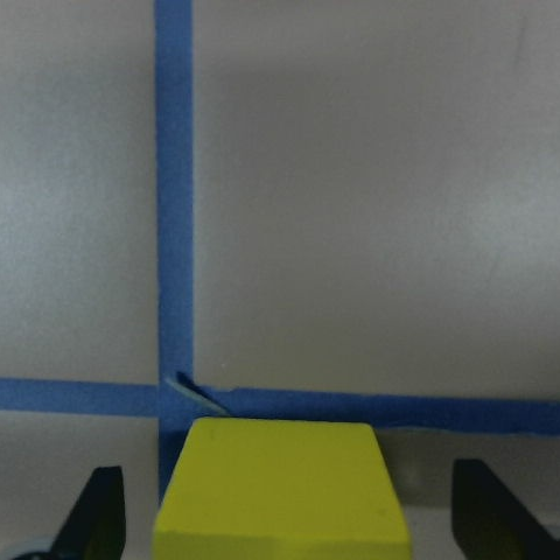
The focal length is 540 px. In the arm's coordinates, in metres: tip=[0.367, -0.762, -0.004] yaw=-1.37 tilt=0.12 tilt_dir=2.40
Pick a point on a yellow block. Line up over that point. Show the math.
Yellow block: at (282, 488)
Spot straight below the gripper: (284, 468)
Offset right in the picture: about 0.001 m
Offset up in the picture: about 0.013 m, ignoring height (the point only appears below the landing spot because of the viewpoint)
Picture right, in the arm's axes = (cos(yaw), sin(yaw)) = (cos(-1.37), sin(-1.37)) = (0.199, -0.980)
Picture up, in the arm's axes = (-sin(yaw), cos(yaw)) = (0.980, 0.199)
Move = offset right * picture right + offset up * picture up = 0.001 * (0.199, -0.980) + 0.013 * (0.980, 0.199) = (0.013, 0.002) m
Target = tip + move = (0.367, -0.762) + (0.013, 0.002) = (0.380, -0.760) m
Length of the move = sqrt(0.013^2 + 0.002^2) = 0.013 m
Lined up before moving (within 0.02 m)? 0.013 < 0.02, so yes
